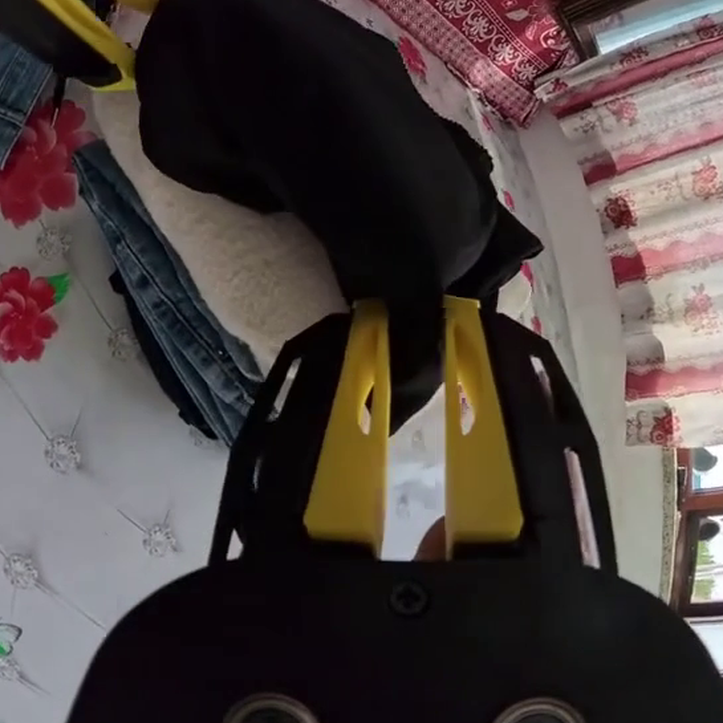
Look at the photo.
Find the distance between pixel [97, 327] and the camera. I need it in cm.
~26.5cm
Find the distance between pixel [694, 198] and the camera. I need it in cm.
~74.2cm
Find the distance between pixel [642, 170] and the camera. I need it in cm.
~83.1cm
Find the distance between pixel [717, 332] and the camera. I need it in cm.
~76.9cm
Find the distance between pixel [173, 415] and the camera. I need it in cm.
~30.6cm
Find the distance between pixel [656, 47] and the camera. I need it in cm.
~63.0cm
